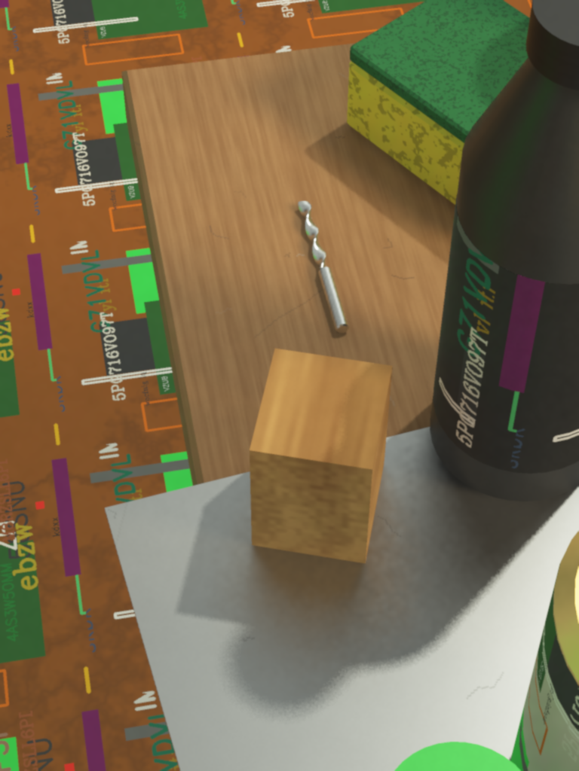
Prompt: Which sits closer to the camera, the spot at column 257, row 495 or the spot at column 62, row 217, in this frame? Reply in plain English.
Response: Between the spot at column 257, row 495 and the spot at column 62, row 217, the one that comes first in depth is the spot at column 257, row 495.

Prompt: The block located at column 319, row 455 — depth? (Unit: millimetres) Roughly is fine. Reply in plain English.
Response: The scene depth at the block located at column 319, row 455 is 456 millimeters.

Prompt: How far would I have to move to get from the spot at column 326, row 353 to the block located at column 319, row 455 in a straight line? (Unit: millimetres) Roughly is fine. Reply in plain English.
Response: The direct distance between the spot at column 326, row 353 and the block located at column 319, row 455 works out to 92 millimeters.

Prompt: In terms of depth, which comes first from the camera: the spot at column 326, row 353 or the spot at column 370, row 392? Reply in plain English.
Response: Of the spot at column 326, row 353 and the spot at column 370, row 392, nearest the camera position is the spot at column 370, row 392.

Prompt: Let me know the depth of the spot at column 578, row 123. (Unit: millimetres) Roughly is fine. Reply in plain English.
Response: By my estimate, the spot at column 578, row 123 is 398 millimeters from the camera.

